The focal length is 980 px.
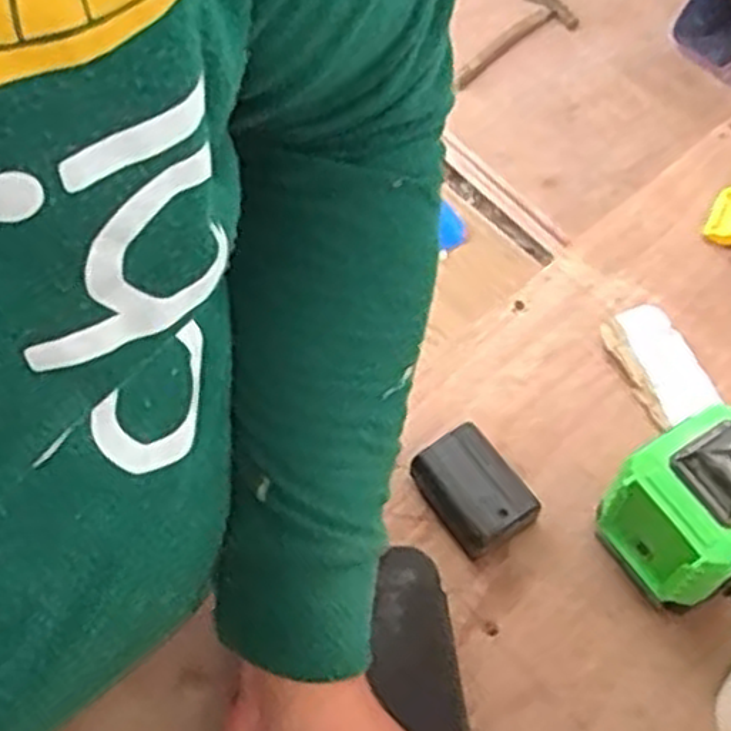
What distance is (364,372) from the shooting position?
384mm

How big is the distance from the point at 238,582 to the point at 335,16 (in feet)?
0.761

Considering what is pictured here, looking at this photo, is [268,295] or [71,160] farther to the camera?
[268,295]

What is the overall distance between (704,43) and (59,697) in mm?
1745

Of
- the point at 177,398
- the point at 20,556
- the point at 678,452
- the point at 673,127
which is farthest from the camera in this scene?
the point at 673,127

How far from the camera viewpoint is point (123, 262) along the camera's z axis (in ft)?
0.763

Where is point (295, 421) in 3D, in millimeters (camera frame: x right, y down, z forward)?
(-28, 22, 386)

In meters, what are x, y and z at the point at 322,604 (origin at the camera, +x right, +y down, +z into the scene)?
(-0.017, 0.097, 0.394)

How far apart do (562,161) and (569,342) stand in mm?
1040

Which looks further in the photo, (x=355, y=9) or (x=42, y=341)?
(x=355, y=9)

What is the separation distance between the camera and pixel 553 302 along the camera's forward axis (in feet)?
2.248

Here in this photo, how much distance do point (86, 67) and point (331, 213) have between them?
17.8 cm

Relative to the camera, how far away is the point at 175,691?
1.809ft

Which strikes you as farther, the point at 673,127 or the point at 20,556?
the point at 673,127

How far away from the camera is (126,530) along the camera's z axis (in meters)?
0.302

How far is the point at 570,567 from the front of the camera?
1.943 feet

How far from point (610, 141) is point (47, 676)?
5.210ft

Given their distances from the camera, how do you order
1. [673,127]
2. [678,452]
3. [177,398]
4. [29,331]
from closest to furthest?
[29,331], [177,398], [678,452], [673,127]

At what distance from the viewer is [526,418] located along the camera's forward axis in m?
0.632

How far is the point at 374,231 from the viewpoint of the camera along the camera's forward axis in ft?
1.200

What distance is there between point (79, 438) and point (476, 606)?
354mm

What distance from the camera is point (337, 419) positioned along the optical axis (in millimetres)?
388

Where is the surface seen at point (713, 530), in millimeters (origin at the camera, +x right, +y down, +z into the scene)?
(176, 84, 493)
